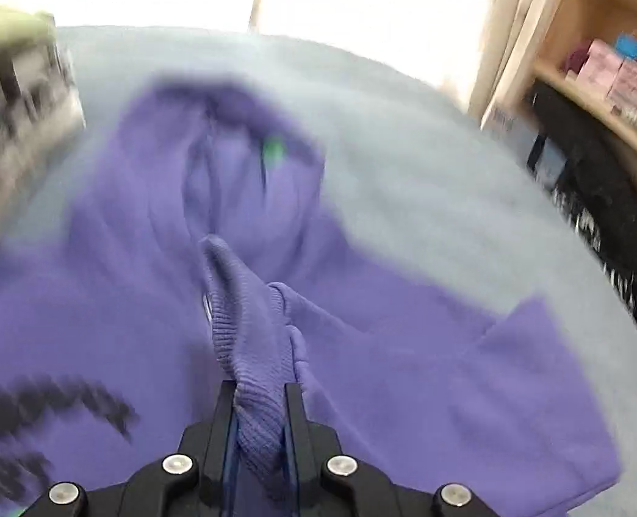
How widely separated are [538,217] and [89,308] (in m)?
0.689

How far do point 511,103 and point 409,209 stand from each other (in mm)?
1401

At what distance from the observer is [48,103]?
27.6cm

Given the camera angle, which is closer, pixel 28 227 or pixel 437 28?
pixel 28 227

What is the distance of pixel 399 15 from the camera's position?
127.5cm

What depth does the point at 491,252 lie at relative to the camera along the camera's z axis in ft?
1.463

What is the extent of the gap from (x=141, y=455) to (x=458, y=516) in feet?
0.489

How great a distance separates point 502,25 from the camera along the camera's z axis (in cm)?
126.3

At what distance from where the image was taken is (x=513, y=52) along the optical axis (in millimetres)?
1315

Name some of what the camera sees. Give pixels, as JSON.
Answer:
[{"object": "hoodie", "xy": [394, 344]}, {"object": "ribbed sleeve cuff", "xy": [248, 332]}]

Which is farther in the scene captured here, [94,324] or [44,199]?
[44,199]

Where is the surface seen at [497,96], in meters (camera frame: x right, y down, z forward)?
(0.815, -0.729, 1.456)

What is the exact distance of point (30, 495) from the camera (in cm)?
11.4

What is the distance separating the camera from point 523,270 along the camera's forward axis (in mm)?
449

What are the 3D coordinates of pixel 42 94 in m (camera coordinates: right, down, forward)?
(-0.246, -0.164, 0.261)

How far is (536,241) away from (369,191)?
0.305m

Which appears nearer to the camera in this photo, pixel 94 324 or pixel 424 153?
pixel 94 324

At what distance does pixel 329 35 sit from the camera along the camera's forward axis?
1.320 m
